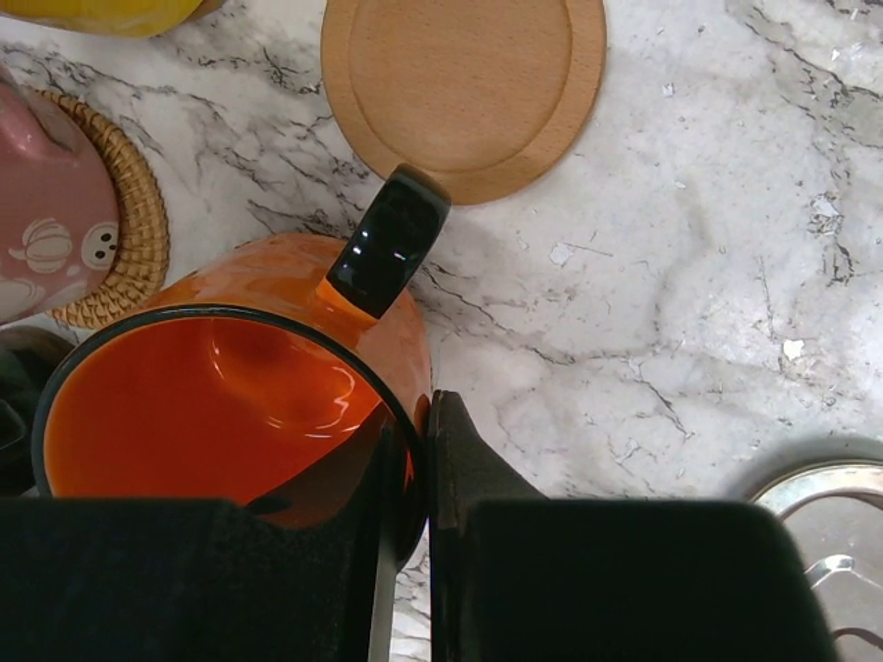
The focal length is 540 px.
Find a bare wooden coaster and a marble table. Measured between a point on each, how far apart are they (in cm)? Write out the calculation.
Bare wooden coaster: pixel (462, 83), depth ≈ 17.0 cm
Marble table: pixel (690, 248), depth ≈ 17.5 cm
Difference across the image ≈ 9.0 cm
Depth difference = 17.5 - 17.0 = 0.5 cm
Total distance = √(difference across the image² + depth difference²) = √(9.0² + 0.5²) = 9.0 cm
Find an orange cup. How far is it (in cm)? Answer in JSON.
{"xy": [209, 400], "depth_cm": 17.1}
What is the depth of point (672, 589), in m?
0.03
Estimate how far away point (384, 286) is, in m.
0.11
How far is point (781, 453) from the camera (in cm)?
19.0
